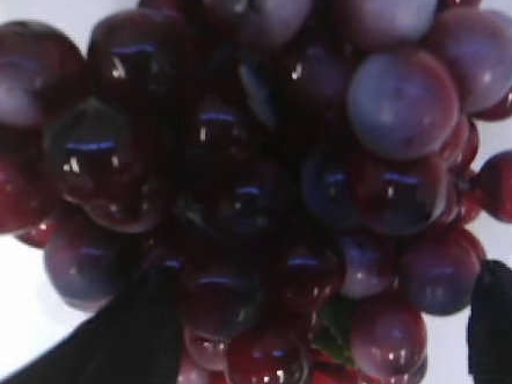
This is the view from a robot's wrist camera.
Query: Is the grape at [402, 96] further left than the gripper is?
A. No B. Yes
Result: A. No
